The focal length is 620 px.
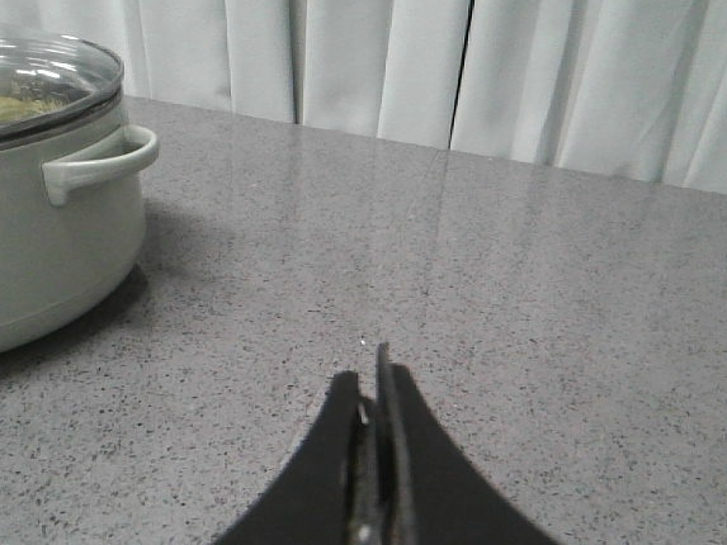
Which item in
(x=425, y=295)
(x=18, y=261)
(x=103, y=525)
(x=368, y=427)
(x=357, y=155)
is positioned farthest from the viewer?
(x=357, y=155)

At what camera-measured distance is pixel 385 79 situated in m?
0.740

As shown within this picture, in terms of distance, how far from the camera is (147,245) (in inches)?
19.72

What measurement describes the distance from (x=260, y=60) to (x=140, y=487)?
581 millimetres

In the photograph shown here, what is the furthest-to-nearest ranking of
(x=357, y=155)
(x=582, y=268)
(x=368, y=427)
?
(x=357, y=155) → (x=582, y=268) → (x=368, y=427)

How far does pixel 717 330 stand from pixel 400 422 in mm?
451

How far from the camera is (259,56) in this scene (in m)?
0.758

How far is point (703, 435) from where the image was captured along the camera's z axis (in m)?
0.370

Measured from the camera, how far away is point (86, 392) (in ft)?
1.176

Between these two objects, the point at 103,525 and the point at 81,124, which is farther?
the point at 81,124

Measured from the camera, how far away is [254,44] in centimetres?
75.1

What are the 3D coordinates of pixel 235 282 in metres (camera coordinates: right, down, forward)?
(-0.096, 0.007, 0.466)

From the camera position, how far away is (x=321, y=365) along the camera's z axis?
0.393 m

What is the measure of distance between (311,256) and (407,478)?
1.424 ft

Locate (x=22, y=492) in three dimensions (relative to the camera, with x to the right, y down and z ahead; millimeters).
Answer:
(-160, 103, 300)

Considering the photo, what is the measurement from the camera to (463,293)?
47.8 centimetres

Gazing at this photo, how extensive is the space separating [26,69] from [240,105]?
35.8cm

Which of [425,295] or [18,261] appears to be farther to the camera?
[425,295]

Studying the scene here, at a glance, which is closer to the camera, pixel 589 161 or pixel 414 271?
pixel 414 271

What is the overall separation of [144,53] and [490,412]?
0.666 meters

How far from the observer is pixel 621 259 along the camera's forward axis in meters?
0.548

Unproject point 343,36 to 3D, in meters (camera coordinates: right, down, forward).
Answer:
(-0.024, -0.279, 0.729)

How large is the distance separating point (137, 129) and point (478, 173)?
0.414 m
